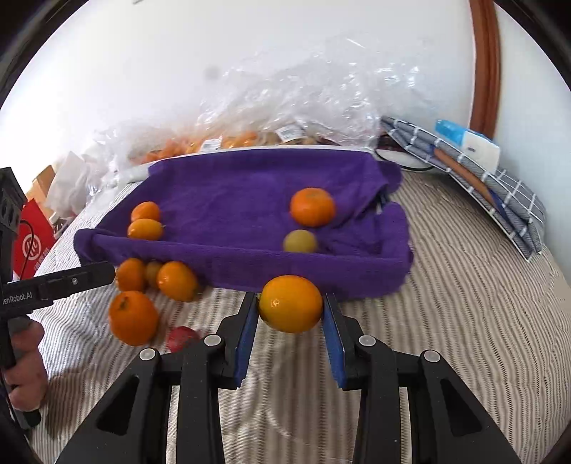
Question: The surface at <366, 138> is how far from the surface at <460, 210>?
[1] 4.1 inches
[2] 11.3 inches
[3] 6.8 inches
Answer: 3

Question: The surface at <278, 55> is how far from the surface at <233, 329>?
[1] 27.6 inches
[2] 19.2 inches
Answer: 2

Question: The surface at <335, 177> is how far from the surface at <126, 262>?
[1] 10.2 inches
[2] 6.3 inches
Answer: 1

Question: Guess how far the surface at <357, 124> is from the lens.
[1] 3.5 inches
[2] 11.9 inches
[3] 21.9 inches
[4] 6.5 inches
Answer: 2

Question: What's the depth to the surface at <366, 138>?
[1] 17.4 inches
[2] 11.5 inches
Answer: 2

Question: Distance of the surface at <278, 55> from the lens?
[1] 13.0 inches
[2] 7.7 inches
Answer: 1

